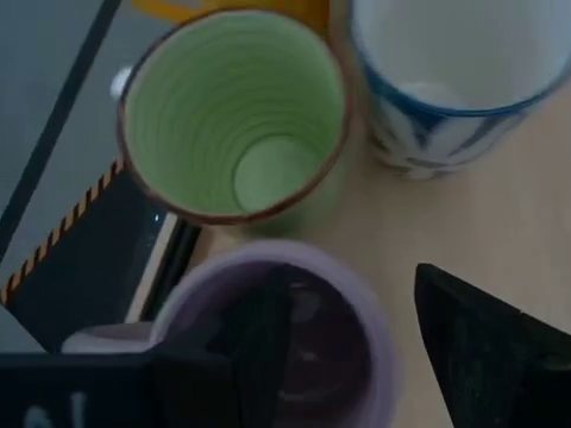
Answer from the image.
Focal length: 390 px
The distance between the camera and the surface at (63,61) comes out to 147.6 cm.
Of the surface at (534,172) and the surface at (328,88), the lower depth value goes to the surface at (328,88).
The surface at (464,277) is at a depth of 21.0 cm.
In this image, the depth of the surface at (206,244) is roughly 38.4 cm.
Between the surface at (214,320) and the surface at (33,232), the object deeper in the scene is the surface at (33,232).
